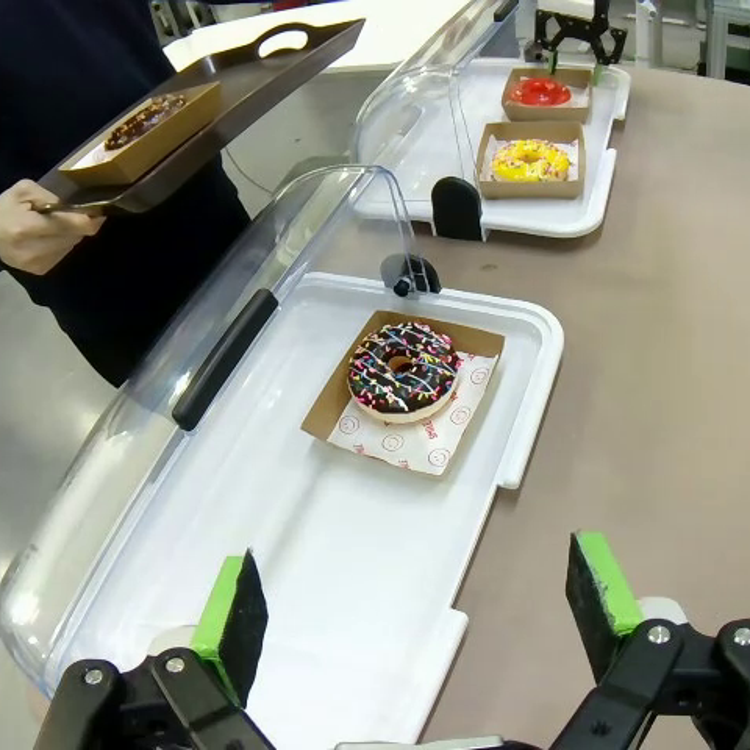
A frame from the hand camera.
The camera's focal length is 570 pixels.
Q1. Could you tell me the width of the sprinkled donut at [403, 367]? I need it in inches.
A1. Just about 3.5 inches.

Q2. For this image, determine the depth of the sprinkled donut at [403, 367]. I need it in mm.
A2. Estimated at 469 millimetres.

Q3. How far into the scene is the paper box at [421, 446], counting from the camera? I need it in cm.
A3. Its depth is about 44.4 centimetres.

